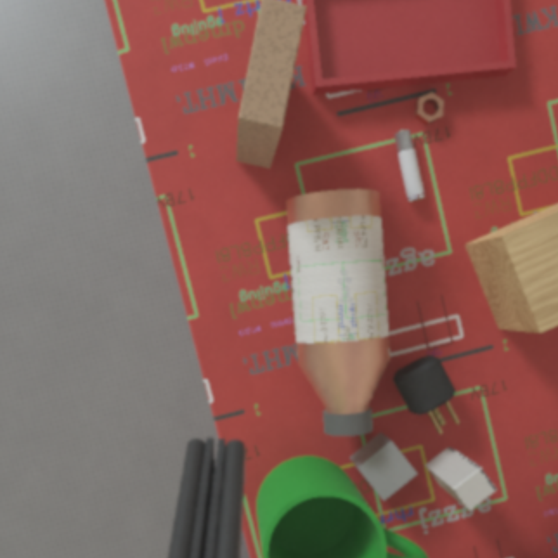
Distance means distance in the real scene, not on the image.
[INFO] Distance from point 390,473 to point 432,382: 2.5 inches
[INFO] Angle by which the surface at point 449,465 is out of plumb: 0 deg
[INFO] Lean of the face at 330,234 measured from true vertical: 75 deg
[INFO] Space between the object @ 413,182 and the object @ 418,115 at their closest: 0.4 inches
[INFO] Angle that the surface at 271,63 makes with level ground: 0 deg
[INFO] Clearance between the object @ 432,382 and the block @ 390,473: 0.9 inches
